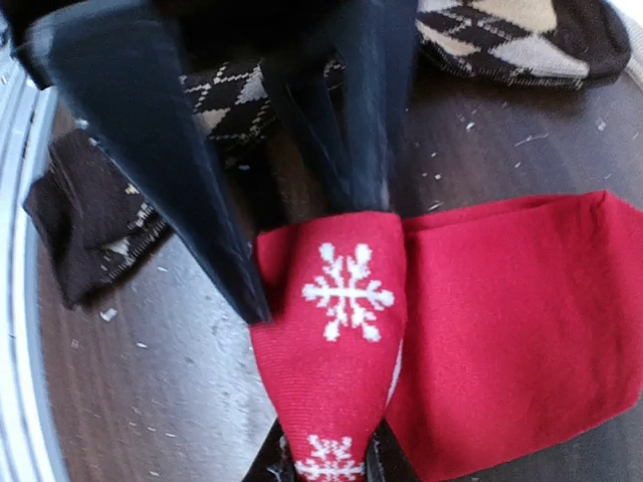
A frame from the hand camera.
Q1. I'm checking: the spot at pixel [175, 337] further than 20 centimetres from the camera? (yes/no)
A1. No.

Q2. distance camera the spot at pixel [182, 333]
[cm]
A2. About 11.5 centimetres.

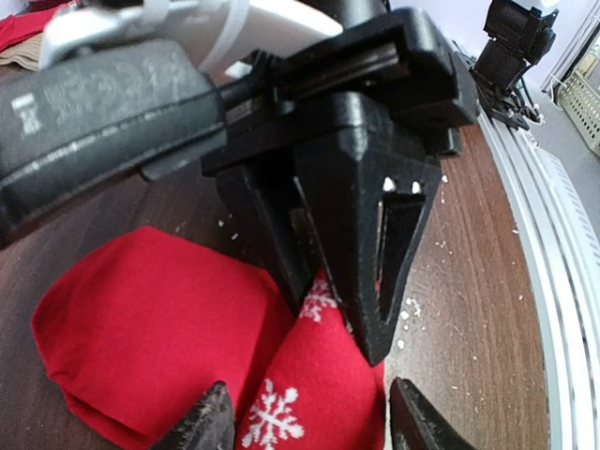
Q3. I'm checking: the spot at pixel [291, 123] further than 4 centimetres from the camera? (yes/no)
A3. Yes.

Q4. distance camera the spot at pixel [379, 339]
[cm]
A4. About 10.2 centimetres.

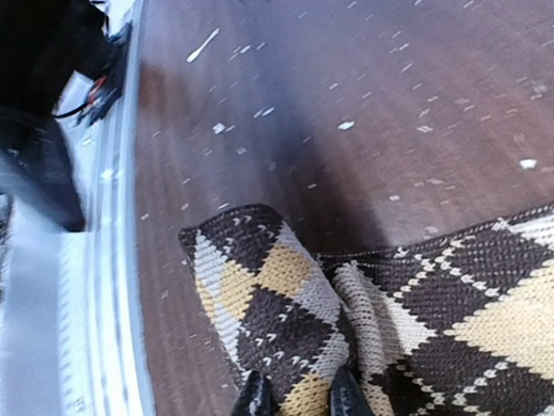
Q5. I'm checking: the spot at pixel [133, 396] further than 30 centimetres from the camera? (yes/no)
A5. No.

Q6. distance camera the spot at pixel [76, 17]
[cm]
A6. About 11.6 centimetres.

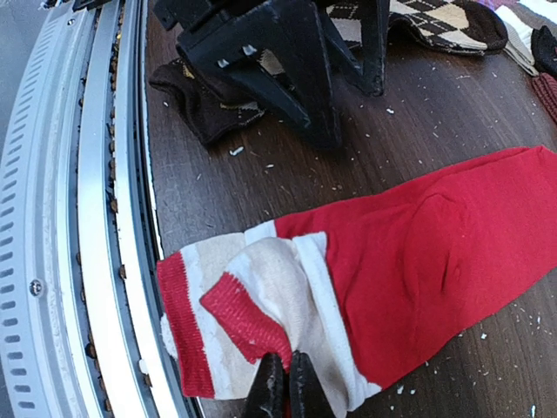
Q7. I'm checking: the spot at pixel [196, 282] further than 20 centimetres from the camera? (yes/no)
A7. No.

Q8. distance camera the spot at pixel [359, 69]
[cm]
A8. About 15.8 centimetres.

